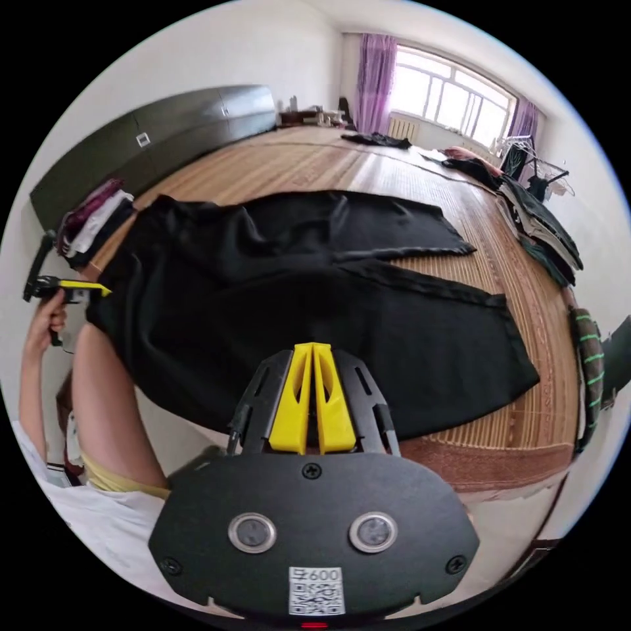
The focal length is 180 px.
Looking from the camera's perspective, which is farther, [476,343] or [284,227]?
[284,227]

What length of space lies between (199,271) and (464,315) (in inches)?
15.68

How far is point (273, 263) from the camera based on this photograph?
0.241 meters

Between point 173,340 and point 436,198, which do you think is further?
point 436,198

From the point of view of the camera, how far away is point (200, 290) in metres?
0.221

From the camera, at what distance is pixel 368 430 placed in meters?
0.060

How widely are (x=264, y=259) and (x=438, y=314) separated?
256mm

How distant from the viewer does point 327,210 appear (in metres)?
0.326

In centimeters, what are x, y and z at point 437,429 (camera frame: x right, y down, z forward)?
(12.9, 11.4, 15.2)

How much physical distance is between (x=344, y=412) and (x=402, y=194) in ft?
1.786

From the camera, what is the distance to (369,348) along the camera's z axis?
204 millimetres

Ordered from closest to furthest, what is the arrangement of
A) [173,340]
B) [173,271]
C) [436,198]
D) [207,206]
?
1. [173,340]
2. [173,271]
3. [207,206]
4. [436,198]

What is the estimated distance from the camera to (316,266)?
0.789ft

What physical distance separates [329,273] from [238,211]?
0.217 m

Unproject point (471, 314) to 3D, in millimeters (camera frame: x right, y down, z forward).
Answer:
(237, -12, 223)

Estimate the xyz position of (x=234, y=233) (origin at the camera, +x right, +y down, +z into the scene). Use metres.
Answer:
(-0.134, -0.146, 0.266)

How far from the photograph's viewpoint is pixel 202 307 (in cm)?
20.4

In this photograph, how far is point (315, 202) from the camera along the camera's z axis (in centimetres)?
34.4

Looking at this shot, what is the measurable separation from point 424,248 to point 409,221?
0.088 metres

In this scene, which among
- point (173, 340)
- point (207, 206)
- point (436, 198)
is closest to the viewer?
point (173, 340)

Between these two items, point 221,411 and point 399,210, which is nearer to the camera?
point 221,411

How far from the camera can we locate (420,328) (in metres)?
0.214

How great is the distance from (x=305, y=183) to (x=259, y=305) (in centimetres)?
39.2
